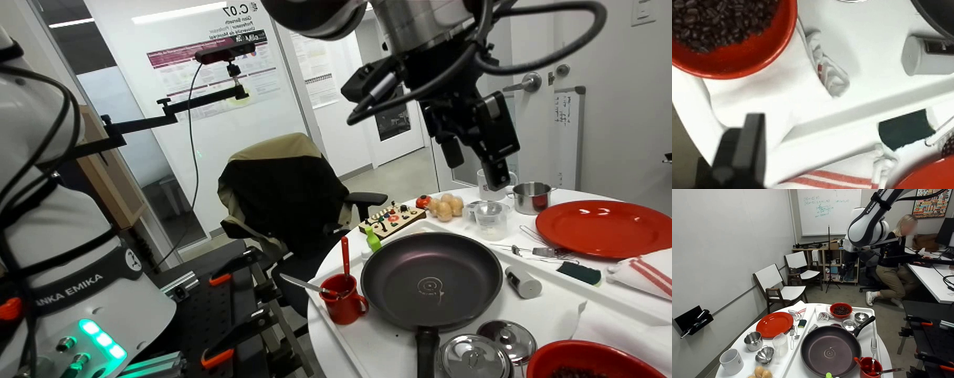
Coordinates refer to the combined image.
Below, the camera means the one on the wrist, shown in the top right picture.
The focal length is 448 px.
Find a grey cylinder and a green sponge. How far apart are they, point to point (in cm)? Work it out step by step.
Grey cylinder: at (935, 56), depth ≈ 49.8 cm
Green sponge: at (904, 129), depth ≈ 57.2 cm
Difference in the image plane ≈ 9.2 cm
Depth difference = 57.2 - 49.8 = 7.4 cm
Straight-line distance = √(difference in the image plane² + depth difference²) = √(9.2² + 7.4²) = 11.8 cm
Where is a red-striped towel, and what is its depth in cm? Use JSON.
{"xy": [834, 182], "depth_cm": 61.4}
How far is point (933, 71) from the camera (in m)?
0.509
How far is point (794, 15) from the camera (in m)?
0.453
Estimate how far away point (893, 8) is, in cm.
51.0
